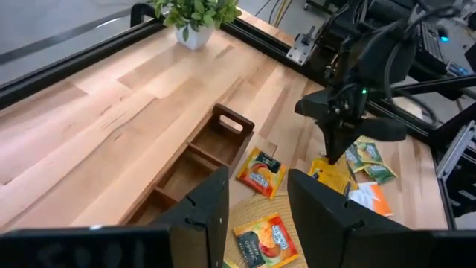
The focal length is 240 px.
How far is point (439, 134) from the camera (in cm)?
59.6
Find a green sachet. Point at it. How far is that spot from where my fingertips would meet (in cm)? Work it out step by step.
Where the fingertips would meet: pixel (262, 178), depth ≈ 11.0 cm
Green sachet: pixel (381, 173), depth ≈ 48.0 cm
Ahead = object depth - fingertip depth = 48.0 - 11.0 = 37.0 cm
Right of the fingertips ≈ 27.3 cm
Down from the fingertips ≈ 5.6 cm
Distance = √(ahead² + right² + down²) = √(37.0² + 27.3² + 5.6²) = 46.3 cm
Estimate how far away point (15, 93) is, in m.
0.331
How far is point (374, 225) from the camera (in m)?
0.060
